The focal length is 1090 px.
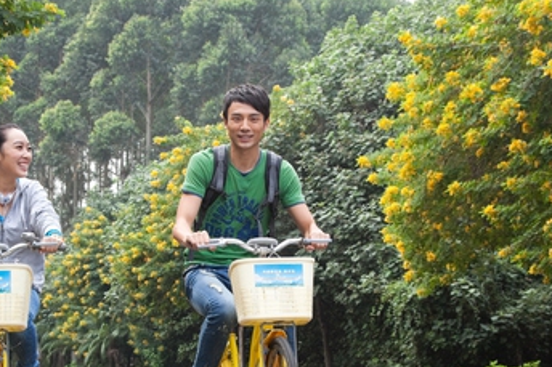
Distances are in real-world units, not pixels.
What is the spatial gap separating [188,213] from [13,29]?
21.3 ft

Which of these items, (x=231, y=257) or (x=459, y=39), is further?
(x=459, y=39)

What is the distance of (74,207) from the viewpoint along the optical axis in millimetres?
59891

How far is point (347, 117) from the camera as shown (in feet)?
87.3

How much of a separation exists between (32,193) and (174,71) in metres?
51.1

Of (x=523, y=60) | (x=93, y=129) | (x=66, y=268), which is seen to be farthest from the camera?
(x=93, y=129)

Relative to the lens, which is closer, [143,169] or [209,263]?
[209,263]

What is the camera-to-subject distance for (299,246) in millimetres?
5606

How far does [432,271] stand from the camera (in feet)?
55.5

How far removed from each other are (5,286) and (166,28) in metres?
53.8

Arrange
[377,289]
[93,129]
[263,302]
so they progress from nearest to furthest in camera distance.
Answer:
[263,302] → [377,289] → [93,129]

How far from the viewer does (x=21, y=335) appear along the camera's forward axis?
18.8 feet

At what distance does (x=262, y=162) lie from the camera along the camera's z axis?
5.69 metres

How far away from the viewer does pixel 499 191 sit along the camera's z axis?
14665 millimetres

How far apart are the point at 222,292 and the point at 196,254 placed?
0.98 ft

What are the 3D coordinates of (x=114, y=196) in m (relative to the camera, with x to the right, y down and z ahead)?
(-6.50, 0.52, 43.60)

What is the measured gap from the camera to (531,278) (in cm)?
2271

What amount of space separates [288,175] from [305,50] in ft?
167

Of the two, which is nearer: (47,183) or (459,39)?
(459,39)

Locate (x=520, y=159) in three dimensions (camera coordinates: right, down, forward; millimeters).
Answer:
(2984, -288, 13390)

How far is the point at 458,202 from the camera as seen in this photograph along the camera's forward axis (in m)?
15.4

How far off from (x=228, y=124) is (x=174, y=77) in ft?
169

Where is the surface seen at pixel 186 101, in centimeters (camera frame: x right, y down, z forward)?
(-457, -418, 5587)
